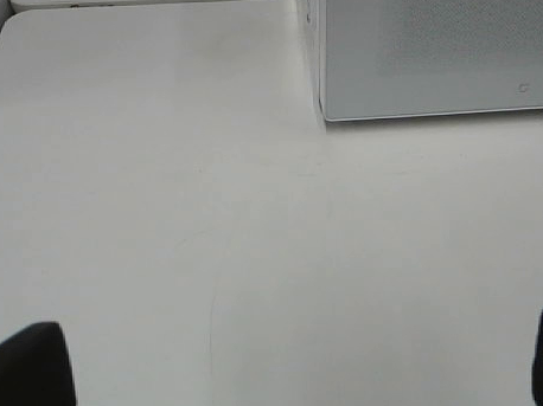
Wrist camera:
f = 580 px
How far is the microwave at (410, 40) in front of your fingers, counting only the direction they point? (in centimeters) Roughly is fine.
39
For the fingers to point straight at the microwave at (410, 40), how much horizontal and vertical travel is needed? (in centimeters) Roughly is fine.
9 to the right / 4 up
